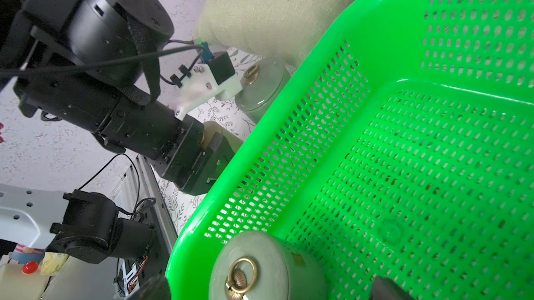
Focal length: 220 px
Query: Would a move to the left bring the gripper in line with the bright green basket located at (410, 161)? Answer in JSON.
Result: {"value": false}
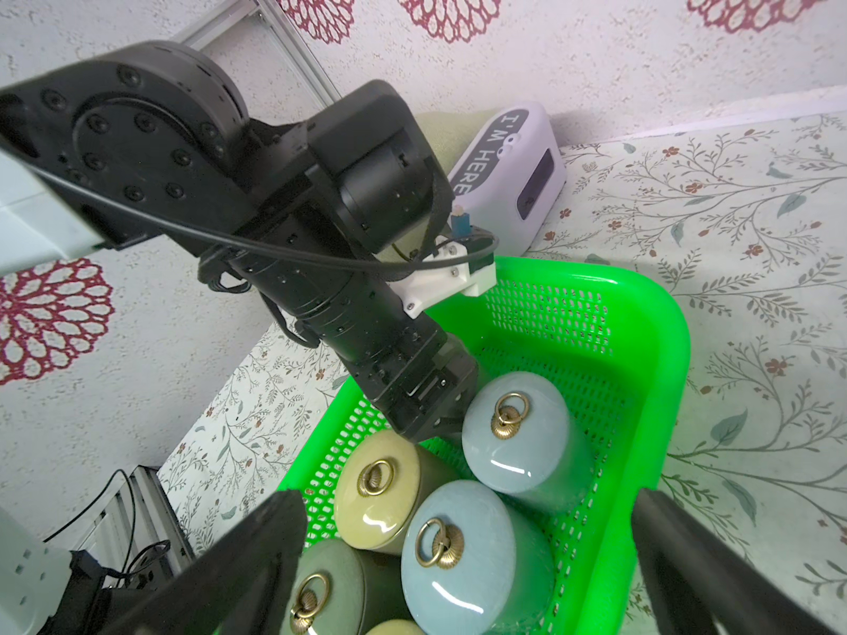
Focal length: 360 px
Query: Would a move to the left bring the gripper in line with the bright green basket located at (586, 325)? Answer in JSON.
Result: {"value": false}
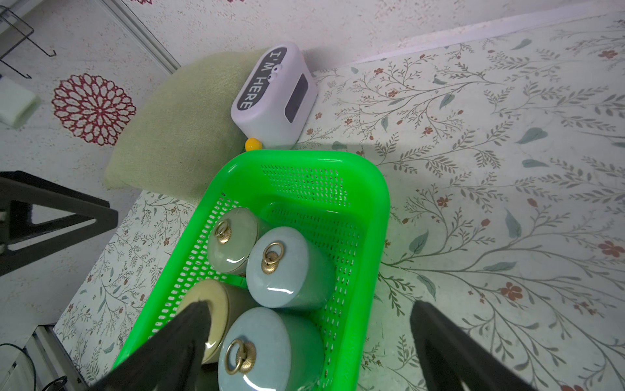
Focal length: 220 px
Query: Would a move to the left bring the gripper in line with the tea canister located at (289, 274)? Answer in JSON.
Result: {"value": true}
